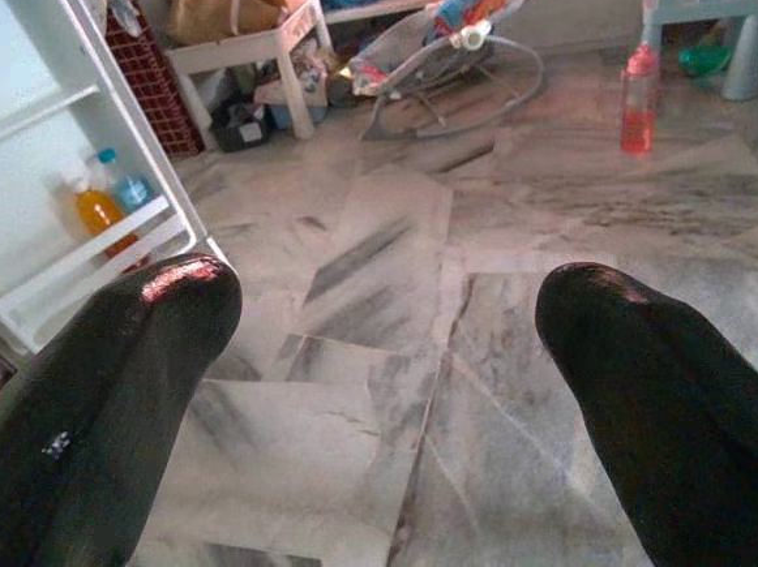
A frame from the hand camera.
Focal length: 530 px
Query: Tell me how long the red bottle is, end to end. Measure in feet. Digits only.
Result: 0.9
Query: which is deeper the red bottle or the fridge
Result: red bottle
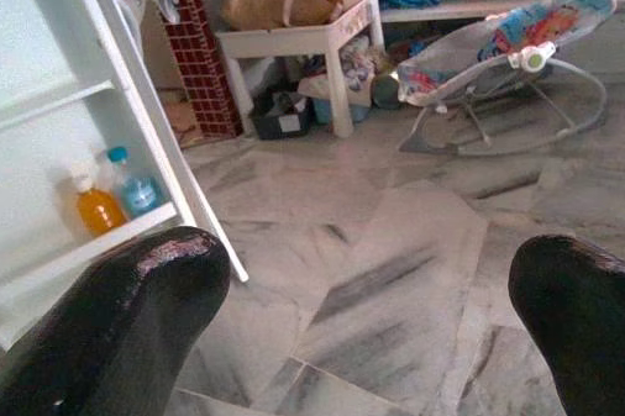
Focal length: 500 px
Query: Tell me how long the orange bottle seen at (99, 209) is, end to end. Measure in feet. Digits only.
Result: 0.3
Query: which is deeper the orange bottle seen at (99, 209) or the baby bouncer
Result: baby bouncer
